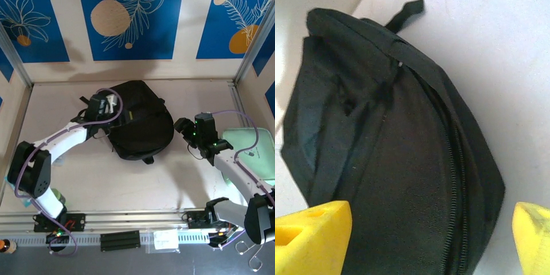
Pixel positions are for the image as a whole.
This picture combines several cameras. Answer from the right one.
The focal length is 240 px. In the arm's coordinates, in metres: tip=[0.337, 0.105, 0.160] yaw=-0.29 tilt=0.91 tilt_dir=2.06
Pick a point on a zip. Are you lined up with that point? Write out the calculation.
Zip: at (453, 182)
Where the gripper would land if lowered straight down: (549, 186)
Error right in the picture ≈ -0.046 m
Error up in the picture ≈ 0.004 m
Picture right, in the arm's axes = (cos(yaw), sin(yaw)) = (cos(-0.29), sin(-0.29)) = (0.958, -0.286)
Picture up, in the arm's axes = (-sin(yaw), cos(yaw)) = (0.286, 0.958)
Move = error right * picture right + error up * picture up = -0.046 * (0.958, -0.286) + 0.004 * (0.286, 0.958) = (-0.043, 0.017) m
Goal = tip + move = (0.337, 0.105) + (-0.043, 0.017) = (0.294, 0.122) m
Distance to move = sqrt((-0.043)^2 + 0.017^2) = 0.046 m
Lined up (within 0.02 m)? 0.046 >= 0.02, so no
